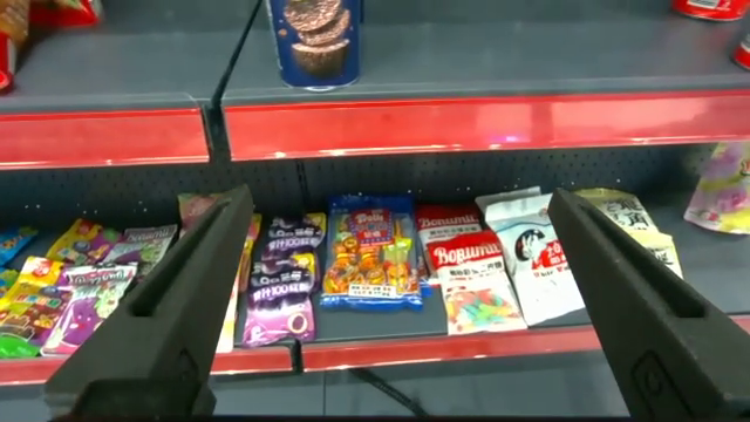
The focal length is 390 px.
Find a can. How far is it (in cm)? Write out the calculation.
Position in the image: (313, 24)
Opposite edges: (275, 45), (359, 45)
Span in the image = 359 - 275 = 84 px
Real span ~ 6.0 cm
Depth = focal length * real span / span in the image = 390 * 6.0 / 84 = 27.9 cm
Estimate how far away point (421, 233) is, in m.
0.72
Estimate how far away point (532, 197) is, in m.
0.71
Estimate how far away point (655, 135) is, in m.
0.31
